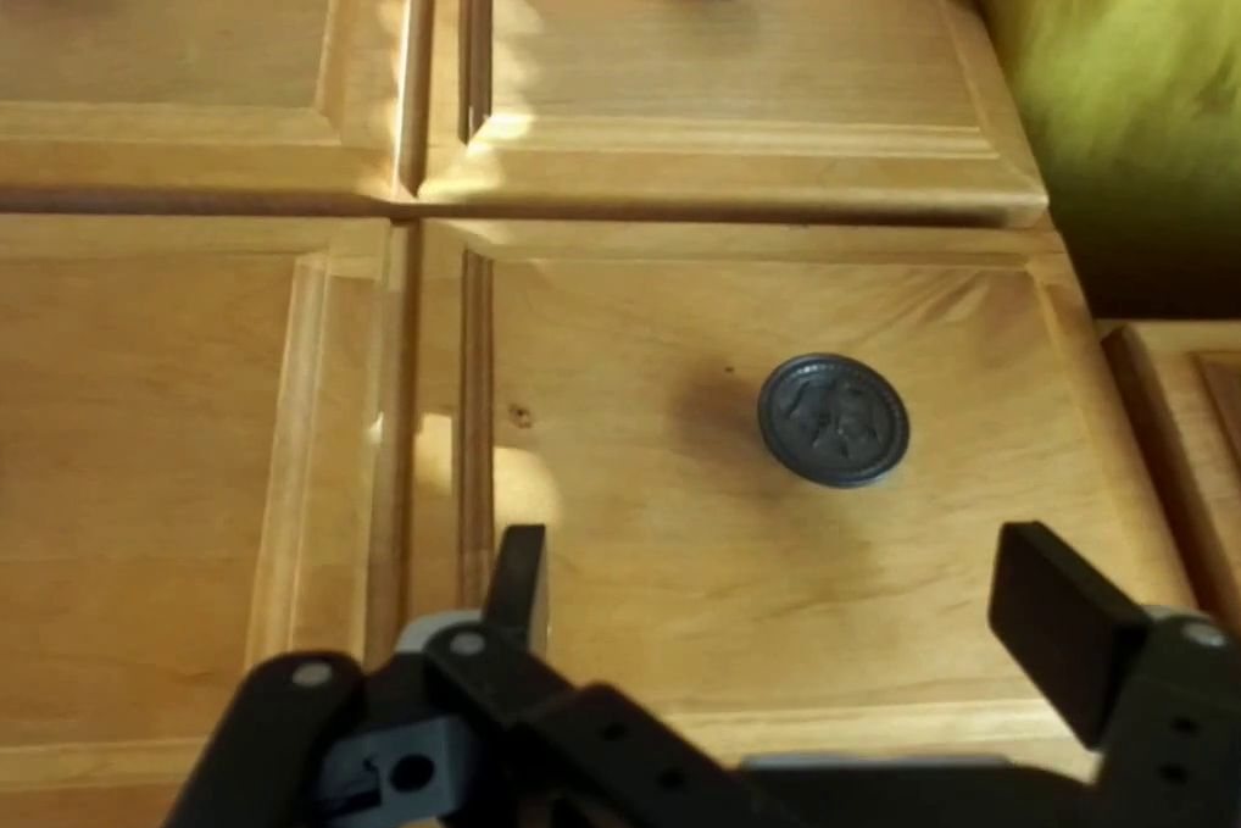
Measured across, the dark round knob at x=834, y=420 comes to 1.2 inches.
